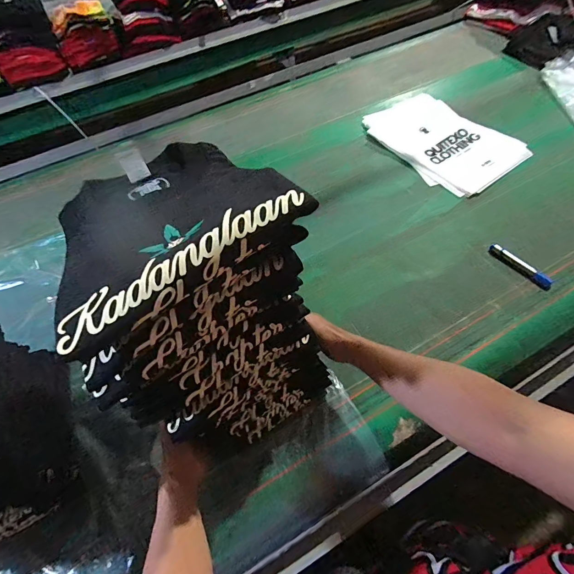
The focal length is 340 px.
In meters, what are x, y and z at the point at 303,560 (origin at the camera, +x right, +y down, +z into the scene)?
(0.026, 0.418, 0.531)

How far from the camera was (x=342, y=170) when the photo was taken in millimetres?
1040

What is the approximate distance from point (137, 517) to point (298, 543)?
26.4cm

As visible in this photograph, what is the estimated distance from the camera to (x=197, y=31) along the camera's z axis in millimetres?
1546

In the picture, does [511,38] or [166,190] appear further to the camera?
[511,38]

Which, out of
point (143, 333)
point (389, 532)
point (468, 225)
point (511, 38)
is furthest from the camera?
point (511, 38)

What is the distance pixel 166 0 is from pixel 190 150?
1.503 metres

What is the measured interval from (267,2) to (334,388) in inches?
72.29

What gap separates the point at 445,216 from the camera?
33.46 inches

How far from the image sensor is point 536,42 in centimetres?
121.0

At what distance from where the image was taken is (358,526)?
549 mm

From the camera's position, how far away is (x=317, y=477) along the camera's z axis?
0.574 m

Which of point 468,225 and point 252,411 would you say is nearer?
point 252,411

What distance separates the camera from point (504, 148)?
0.942 metres

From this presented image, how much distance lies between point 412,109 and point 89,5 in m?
1.358

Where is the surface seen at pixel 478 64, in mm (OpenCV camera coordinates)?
(743, -864, 1292)

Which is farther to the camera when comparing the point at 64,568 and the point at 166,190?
the point at 64,568

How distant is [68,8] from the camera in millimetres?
1353

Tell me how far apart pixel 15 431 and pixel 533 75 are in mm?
1687

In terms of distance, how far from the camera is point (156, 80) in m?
1.648

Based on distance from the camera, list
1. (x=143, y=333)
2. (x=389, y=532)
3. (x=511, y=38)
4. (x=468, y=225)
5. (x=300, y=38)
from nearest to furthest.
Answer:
(x=143, y=333) < (x=468, y=225) < (x=389, y=532) < (x=511, y=38) < (x=300, y=38)

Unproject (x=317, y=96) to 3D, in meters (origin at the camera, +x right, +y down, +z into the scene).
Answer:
(0.109, -0.689, 1.217)

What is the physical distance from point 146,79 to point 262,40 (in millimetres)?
621
